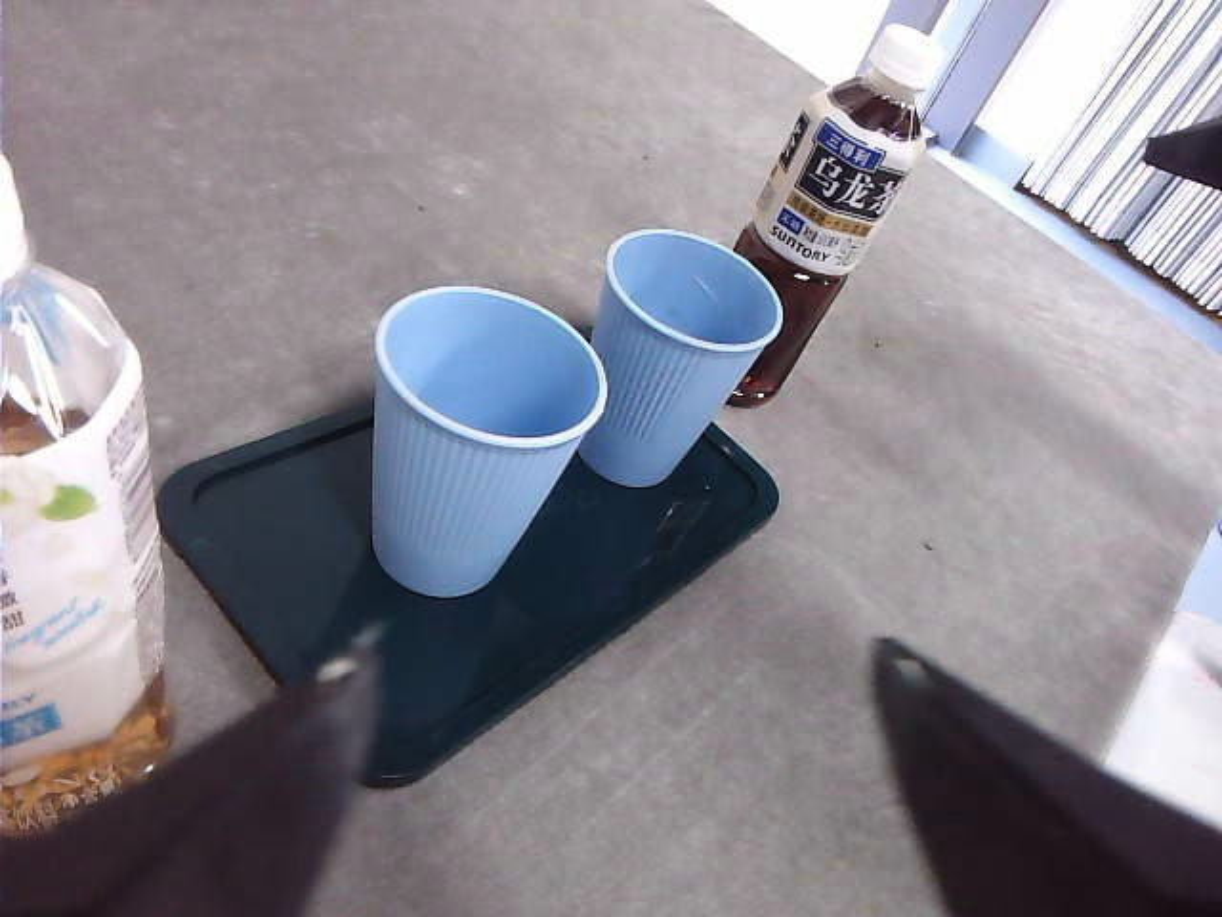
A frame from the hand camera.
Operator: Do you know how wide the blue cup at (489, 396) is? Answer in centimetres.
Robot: 7.4
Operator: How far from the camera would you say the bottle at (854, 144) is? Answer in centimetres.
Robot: 40.9
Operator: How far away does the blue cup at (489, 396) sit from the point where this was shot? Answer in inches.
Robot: 14.6
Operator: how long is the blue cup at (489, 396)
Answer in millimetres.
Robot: 121
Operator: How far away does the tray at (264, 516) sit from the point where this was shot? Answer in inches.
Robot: 14.6
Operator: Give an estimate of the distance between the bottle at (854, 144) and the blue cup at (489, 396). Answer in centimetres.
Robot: 20.9
